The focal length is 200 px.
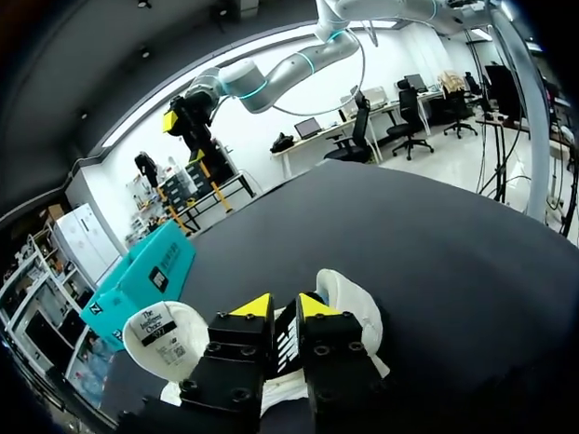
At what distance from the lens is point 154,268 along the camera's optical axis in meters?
0.400

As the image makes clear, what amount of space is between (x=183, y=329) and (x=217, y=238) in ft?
1.904

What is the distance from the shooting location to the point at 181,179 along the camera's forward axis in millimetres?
2536

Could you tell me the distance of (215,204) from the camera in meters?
3.076

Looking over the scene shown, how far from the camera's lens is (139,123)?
7.859 feet

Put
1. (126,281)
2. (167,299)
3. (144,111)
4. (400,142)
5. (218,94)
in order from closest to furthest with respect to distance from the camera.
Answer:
(126,281)
(167,299)
(218,94)
(144,111)
(400,142)

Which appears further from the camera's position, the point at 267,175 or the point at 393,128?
the point at 267,175

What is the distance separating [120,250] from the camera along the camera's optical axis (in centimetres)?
227.6

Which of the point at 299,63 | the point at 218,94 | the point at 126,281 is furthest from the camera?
the point at 299,63

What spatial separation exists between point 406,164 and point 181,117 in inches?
105.38

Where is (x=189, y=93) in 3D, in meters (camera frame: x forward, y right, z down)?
(0.370, -0.245, -0.307)

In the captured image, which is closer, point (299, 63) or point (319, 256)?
point (319, 256)

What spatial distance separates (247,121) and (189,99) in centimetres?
276.0

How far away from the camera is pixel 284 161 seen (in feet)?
9.698

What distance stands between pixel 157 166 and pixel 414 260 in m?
3.544

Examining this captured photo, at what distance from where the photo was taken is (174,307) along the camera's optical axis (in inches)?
5.03

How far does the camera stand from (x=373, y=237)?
1.049 ft

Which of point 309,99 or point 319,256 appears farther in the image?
point 309,99

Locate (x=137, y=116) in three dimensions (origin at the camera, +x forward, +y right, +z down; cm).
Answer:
(214.0, -243.2, -162.8)

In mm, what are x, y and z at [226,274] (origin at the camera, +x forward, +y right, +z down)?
(439, -150, 136)

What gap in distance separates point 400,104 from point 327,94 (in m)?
1.248

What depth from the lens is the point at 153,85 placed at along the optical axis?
6.451ft

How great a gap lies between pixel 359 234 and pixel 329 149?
2.895m
